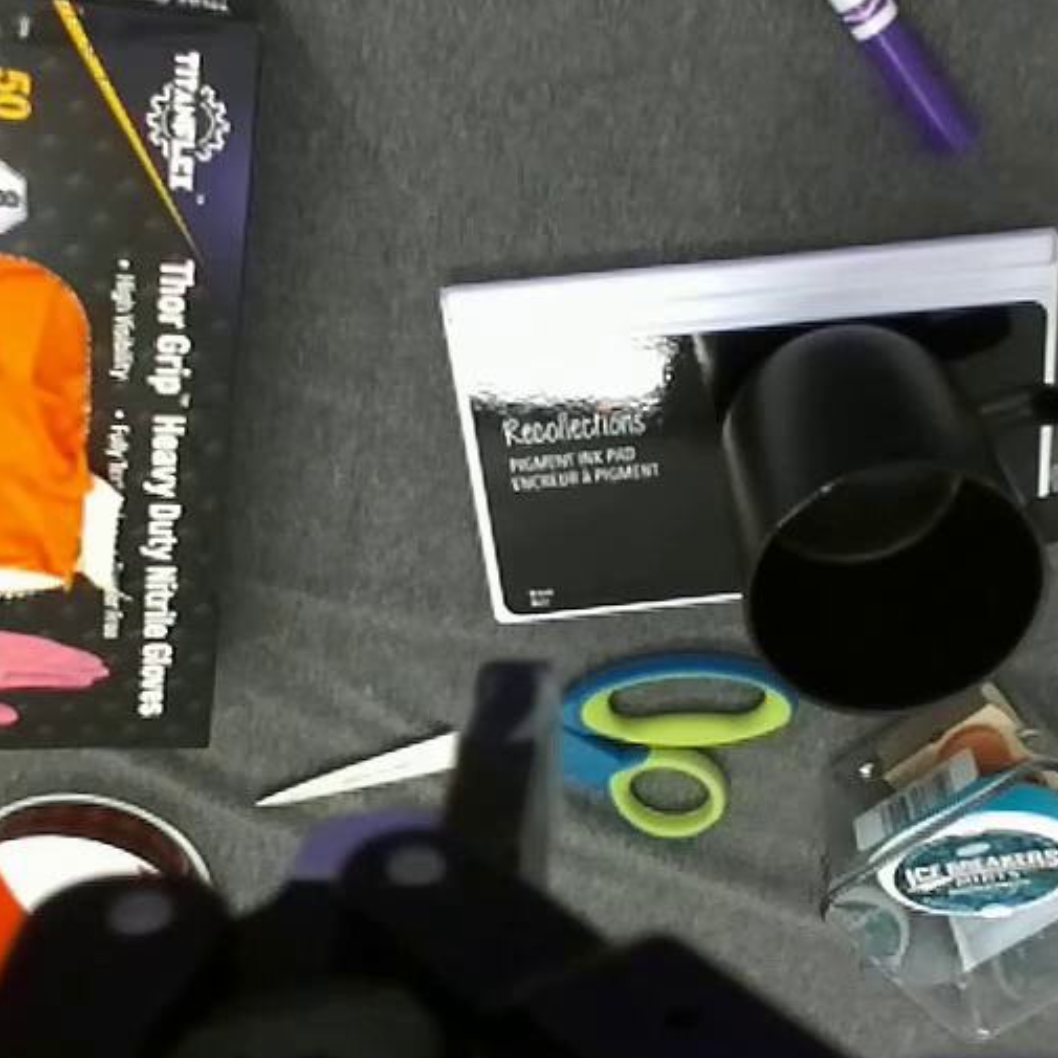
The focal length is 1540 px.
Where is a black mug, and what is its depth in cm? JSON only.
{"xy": [889, 524], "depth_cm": 48.7}
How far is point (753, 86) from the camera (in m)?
0.461
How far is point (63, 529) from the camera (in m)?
0.444
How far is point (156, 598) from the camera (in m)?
0.466
